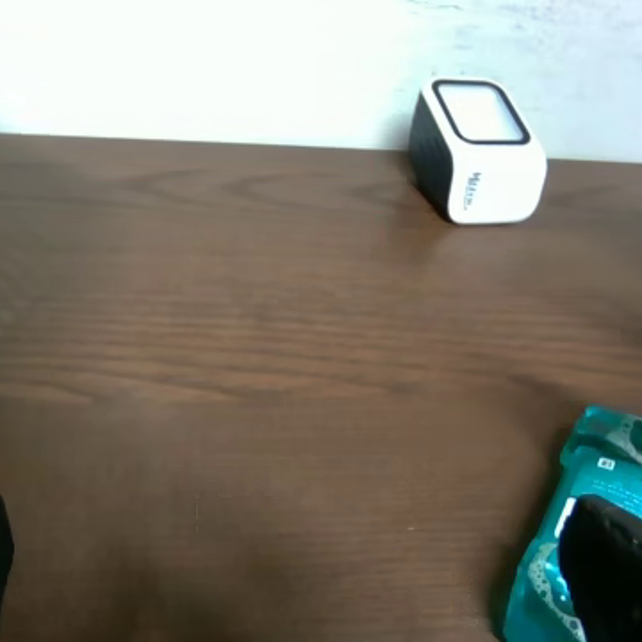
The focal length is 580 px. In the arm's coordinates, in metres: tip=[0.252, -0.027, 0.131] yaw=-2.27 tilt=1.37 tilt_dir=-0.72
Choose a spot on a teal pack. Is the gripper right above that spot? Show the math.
Teal pack: at (632, 462)
Going straight down, the gripper lands: below the picture
Gap right in the picture ≈ 0.166 m
Gap up in the picture ≈ 0.107 m
Picture right, in the arm's axes = (cos(yaw), sin(yaw)) = (cos(-2.27), sin(-2.27)) = (-0.644, -0.765)
Picture up, in the arm's axes = (-sin(yaw), cos(yaw)) = (0.765, -0.644)
Move = gap right · picture right + gap up · picture up = 0.166 · (-0.644, -0.765) + 0.107 · (0.765, -0.644) = (-0.025, -0.196) m
Target = tip + move = (0.252, -0.027) + (-0.025, -0.196) = (0.227, -0.223) m
Distance to move = √((-0.025)² + (-0.196)²) = 0.198 m
Lined up (within 0.02 m)? 0.198 ≥ 0.02, so no
